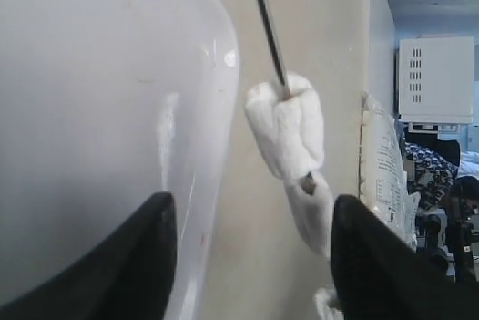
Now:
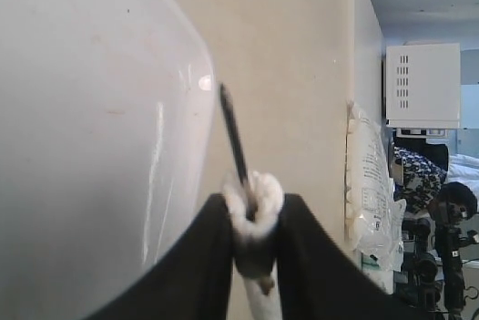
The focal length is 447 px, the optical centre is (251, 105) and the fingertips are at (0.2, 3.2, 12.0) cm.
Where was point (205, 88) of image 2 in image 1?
[230, 64]
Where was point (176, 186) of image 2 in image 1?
[201, 166]
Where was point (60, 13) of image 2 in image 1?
out of view
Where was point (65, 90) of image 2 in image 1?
[97, 56]
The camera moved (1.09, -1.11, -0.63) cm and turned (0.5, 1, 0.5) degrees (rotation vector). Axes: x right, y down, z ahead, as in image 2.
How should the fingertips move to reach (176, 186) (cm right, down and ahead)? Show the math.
Same point in image 1: (201, 166)
Lens distortion: small
Without the rotation = (201, 166) rotated by (-0.5, -1, -0.5) degrees = (194, 171)
Parallax in x = 194 − 176 = 18 px
Pixels from centre = 194 − 251 = -57 px
Depth = (focal length × move right − pixels from centre × move ahead) / parallax = (447 × 1.09 − (-57) × (-0.63)) / 18 = (487.23 − 35.91) / 18 = 451.32 / 18 = 25.1 cm
Right of the camera = (x − centre x) × depth / focal length = (176 − 251) × 25.1 / 447 = -4.2 cm
Down from the camera = (y − centre y) × depth / focal length = (186 − 105) × 25.1 / 447 = 4.5 cm
From the fingertips = (right, down, depth) − fingertips = (-4.2, 4.5, 25.1) − (0.2, 3.2, 12.0) = (-4.4, 1.3, 13.1) cm
If I closed now, would that point be between the fingertips? no
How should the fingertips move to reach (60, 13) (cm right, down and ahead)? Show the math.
Same point in image 1: out of view, so can't triangulate
Depth ≈ 17.4 cm
Right of the camera = (x − centre x) × depth / focal length = (60 − 251) × 17.4 / 447 = -7.4 cm
Down from the camera = (y − centre y) × depth / focal length = (13 − 105) × 17.4 / 447 = -3.6 cm
From the fingertips = (right, down, depth) − fingertips = (-7.4, -3.6, 17.4) − (0.2, 3.2, 12.0) = (-7.6, -6.8, 5.4) cm
If I closed now, would that point be between the fingertips? no
